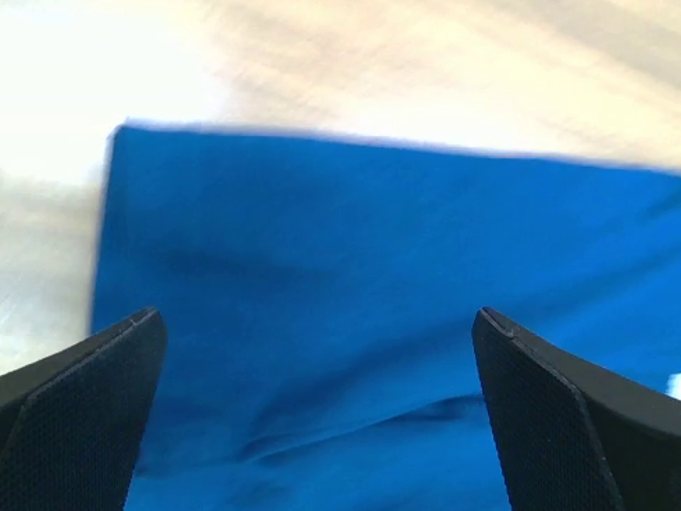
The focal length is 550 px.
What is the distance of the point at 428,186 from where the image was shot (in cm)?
21.4

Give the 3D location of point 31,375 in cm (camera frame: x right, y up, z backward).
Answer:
(-5.6, -2.2, -9.7)

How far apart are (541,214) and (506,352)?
0.403ft

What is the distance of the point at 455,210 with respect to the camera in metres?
0.218

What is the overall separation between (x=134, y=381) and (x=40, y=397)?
0.040m

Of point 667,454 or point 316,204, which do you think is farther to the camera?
point 316,204

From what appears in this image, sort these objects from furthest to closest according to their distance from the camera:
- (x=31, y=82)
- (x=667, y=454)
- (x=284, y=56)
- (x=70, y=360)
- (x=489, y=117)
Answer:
(x=489, y=117) > (x=284, y=56) > (x=31, y=82) > (x=70, y=360) > (x=667, y=454)

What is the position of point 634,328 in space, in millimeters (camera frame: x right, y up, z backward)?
(134, -33, -246)

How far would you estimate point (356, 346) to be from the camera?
21.1 cm

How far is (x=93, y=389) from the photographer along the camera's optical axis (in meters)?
0.107

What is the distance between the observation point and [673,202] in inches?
9.66

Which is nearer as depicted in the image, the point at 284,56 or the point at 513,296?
the point at 284,56

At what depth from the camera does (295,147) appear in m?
0.197

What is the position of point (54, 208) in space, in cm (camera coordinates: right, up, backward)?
(-9.5, 1.6, -18.0)

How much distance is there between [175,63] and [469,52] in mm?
111

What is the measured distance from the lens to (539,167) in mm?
226

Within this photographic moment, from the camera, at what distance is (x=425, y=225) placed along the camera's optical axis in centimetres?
21.5

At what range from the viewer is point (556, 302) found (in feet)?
0.757

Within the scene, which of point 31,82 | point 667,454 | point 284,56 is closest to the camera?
point 667,454

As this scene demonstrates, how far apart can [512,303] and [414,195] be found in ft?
0.205

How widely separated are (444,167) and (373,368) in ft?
0.275

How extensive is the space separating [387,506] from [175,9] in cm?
20.3

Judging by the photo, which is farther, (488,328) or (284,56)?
(284,56)
